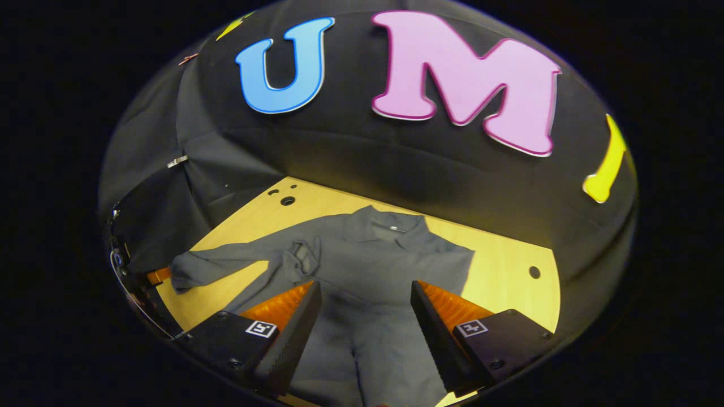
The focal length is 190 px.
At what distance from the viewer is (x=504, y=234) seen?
44.4 cm

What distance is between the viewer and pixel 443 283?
343 millimetres

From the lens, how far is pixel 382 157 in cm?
42.1

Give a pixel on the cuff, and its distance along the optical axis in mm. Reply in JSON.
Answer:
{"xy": [302, 257], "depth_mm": 381}

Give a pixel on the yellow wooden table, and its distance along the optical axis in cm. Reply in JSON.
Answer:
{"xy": [503, 265], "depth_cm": 37.2}

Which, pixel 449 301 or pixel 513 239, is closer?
pixel 449 301

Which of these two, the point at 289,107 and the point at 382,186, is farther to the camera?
the point at 382,186

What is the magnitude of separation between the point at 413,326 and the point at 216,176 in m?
0.99

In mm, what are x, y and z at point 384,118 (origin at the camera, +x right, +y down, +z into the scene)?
(42, -206, 326)

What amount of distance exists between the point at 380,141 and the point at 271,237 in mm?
394

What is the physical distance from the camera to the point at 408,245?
441 mm

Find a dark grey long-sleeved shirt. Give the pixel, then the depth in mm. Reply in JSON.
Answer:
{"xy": [373, 265], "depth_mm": 392}

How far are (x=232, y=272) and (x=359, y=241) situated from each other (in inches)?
13.83

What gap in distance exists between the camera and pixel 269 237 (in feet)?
1.47

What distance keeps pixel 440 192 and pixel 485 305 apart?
0.34 metres

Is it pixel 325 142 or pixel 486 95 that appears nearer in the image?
pixel 486 95

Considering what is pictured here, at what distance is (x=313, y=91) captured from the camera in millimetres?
312

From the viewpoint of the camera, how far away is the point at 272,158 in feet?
2.04

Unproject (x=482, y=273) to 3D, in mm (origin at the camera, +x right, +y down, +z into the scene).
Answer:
(302, 190, 364)

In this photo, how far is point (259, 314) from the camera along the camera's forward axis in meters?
0.08
